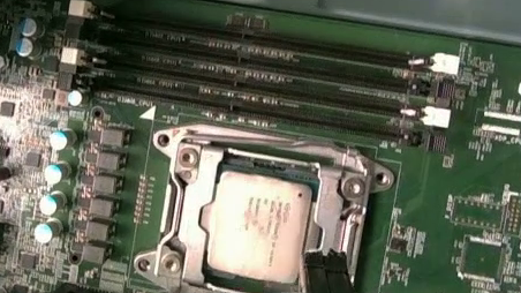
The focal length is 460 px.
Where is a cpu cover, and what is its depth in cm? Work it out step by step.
Position in the image: (262, 157)
Edges: (163, 204), (361, 238)
Apparent size = sqrt((361 - 163)**2 + (238 - 204)**2) = 201 px
Real size ~ 8.3 cm
Depth = focal length * real size / apparent size = 460 * 8.3 / 201 = 19.0 cm
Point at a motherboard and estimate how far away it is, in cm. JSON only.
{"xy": [469, 223], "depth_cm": 18.6}
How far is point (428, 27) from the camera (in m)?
0.182
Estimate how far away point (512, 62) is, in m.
0.185
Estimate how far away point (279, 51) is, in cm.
19.4
